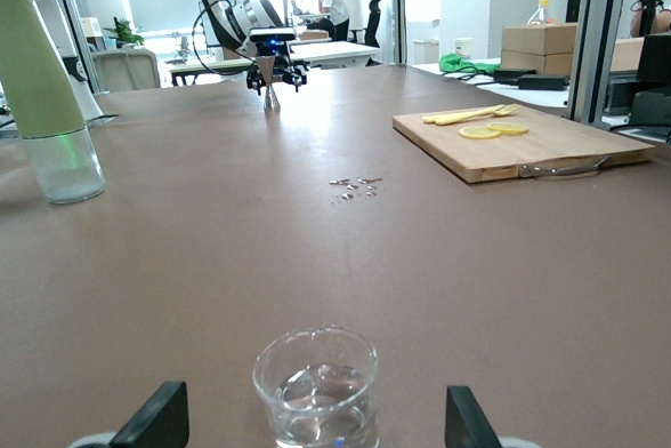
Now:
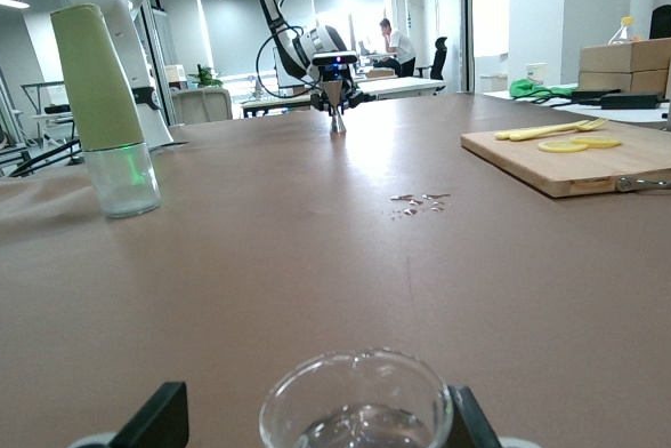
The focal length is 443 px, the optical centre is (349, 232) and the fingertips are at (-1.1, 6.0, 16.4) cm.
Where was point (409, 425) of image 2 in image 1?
[351, 376]
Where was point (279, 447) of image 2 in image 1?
[267, 393]
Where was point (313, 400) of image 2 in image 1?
[286, 363]
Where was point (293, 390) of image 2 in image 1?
[273, 357]
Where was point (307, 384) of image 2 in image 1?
[281, 353]
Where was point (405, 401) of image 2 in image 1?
[348, 360]
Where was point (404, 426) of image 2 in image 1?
[348, 378]
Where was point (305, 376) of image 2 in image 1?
[279, 348]
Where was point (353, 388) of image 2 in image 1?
[312, 353]
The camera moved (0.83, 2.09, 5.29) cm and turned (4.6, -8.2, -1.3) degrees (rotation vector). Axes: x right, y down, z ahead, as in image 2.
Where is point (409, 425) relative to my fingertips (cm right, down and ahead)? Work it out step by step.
In image 1: (351, 376)
Lens distortion: small
Corrected for the turn = (351, 376) rotated by (-4.6, 8.2, 1.3) degrees = (412, 419)
Disparity in y = 419 − 425 = -6 px, too small to triangulate
Estimated depth ≈ 17.3 cm
Right of the camera = (x − centre x) × depth ÷ focal length = (409 − 349) × 17.3 ÷ 443 = 2.3 cm
Down from the camera = (y − centre y) × depth ÷ focal length = (425 − 232) × 17.3 ÷ 443 = 7.5 cm
Offset = (right, down, depth) − fingertips = (2.3, 7.5, 17.3) − (-1.1, 6.0, 16.4) = (3.4, 1.5, 0.9) cm
Between the fingers? maybe
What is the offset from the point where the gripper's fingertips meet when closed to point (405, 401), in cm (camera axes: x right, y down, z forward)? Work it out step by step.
In image 1: (348, 360)
Lens distortion: small
Corrected for the turn = (348, 360) rotated by (-4.6, 8.2, 1.3) degrees = (409, 402)
Disparity in x = 409 − 405 = 4 px, too small to triangulate
Estimated depth ≈ 18.0 cm
Right of the camera = (x − centre x) × depth ÷ focal length = (405 − 349) × 18.0 ÷ 443 = 2.3 cm
Down from the camera = (y − centre y) × depth ÷ focal length = (401 − 232) × 18.0 ÷ 443 = 6.9 cm
Offset = (right, down, depth) − fingertips = (2.3, 6.9, 18.0) − (-1.1, 6.0, 16.4) = (3.4, 0.9, 1.6) cm
Between the fingers? maybe
